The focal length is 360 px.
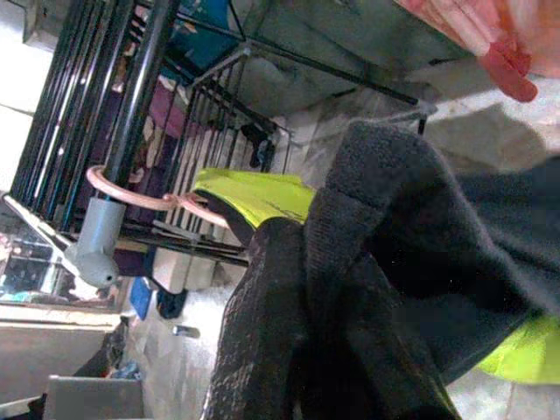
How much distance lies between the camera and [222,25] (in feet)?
2.89

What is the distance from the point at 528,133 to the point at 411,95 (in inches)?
13.34

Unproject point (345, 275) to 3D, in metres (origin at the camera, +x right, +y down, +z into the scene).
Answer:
(0.011, 0.012, 0.062)

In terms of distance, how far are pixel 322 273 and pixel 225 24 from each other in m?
0.95

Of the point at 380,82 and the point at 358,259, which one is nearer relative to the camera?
the point at 358,259

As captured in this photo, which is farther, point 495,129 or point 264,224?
point 495,129

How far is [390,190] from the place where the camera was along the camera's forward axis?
0.210 feet

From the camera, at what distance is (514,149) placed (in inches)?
30.97

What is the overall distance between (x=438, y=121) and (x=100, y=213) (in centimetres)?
92.4

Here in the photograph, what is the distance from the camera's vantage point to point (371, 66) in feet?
3.22

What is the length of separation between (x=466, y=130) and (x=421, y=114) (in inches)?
5.61

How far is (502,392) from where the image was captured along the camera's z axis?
691 mm

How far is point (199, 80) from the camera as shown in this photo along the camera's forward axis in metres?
1.03

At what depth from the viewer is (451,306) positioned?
9.0 centimetres

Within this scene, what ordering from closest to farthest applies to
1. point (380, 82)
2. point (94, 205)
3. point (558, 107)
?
point (94, 205) < point (558, 107) < point (380, 82)

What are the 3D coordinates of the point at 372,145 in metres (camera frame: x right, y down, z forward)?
(0.017, -0.012, 0.065)

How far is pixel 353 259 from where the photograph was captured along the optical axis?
64mm

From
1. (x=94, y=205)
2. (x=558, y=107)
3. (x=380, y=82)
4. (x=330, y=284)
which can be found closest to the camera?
(x=330, y=284)

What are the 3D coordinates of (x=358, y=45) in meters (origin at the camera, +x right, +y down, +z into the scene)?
(0.196, -0.417, 0.889)

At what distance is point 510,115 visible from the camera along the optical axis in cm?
80.5

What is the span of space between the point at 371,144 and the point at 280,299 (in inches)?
1.27

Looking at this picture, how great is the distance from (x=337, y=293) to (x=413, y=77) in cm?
111.6

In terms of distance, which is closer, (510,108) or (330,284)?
(330,284)
